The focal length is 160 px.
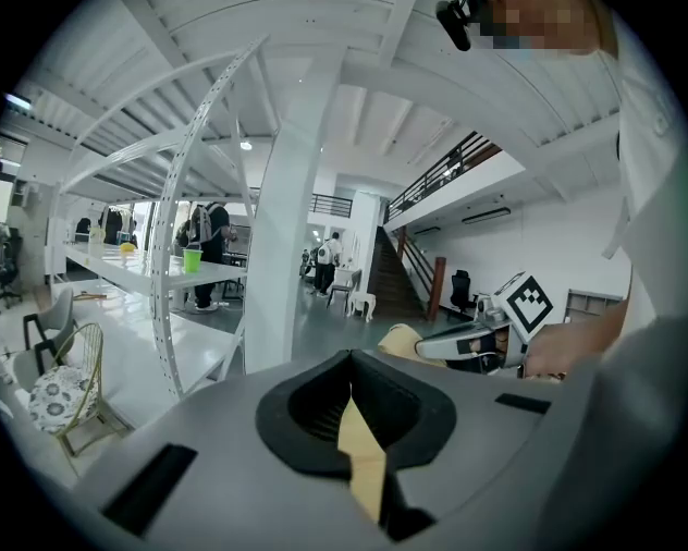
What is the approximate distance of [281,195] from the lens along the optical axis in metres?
0.718

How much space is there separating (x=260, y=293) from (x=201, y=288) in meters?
1.731

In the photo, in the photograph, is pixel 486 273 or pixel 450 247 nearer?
pixel 486 273

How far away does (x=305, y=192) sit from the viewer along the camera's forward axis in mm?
764

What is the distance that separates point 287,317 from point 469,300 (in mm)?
4198

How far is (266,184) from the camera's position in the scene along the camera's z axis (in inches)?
27.68

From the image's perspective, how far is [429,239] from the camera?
16.899 feet

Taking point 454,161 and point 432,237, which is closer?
point 454,161

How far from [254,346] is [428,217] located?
14.539 feet

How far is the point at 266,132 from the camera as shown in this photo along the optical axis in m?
0.744

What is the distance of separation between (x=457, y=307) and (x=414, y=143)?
5.726 meters

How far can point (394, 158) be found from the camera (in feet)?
18.254

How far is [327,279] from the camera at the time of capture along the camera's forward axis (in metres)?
3.662

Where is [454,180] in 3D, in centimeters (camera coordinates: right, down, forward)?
(215.0, -185.1, 256.1)

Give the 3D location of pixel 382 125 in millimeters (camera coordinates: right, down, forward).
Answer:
(1285, -5008, 4251)

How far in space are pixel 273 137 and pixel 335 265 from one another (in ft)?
9.920

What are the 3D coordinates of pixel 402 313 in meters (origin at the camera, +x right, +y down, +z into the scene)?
(1.180, 0.767, 3.189)

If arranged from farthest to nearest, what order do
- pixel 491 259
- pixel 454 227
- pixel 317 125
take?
pixel 454 227 → pixel 491 259 → pixel 317 125

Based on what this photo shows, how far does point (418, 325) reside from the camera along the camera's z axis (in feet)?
8.951

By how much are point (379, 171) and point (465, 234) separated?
3.951 meters

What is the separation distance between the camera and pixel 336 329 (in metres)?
2.171

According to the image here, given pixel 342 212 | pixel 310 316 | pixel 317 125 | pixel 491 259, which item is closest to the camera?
pixel 317 125

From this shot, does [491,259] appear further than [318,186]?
No
